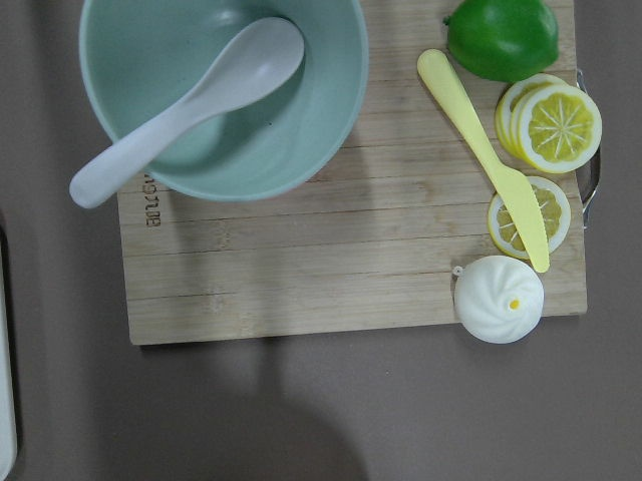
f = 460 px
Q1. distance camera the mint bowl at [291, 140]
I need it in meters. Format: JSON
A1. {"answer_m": 0.262}

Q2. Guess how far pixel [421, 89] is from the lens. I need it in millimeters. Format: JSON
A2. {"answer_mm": 322}

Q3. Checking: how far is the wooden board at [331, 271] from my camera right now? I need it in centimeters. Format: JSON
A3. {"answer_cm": 32.7}

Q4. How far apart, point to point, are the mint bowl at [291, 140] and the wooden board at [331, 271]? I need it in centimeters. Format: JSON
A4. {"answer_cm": 10.4}

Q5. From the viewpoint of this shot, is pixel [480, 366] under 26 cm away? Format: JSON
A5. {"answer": false}

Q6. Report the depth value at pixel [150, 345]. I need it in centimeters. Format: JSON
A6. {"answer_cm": 34.2}

